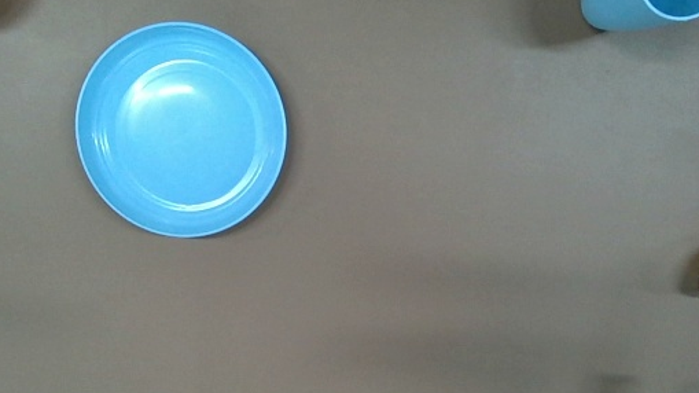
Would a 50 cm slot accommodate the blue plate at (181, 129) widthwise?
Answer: Yep
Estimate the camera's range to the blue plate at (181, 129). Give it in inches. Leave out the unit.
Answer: 20.3
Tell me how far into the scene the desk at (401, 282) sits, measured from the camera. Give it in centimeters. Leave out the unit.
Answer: 56.0
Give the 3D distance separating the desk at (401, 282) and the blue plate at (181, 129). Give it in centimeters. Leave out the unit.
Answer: 27.2
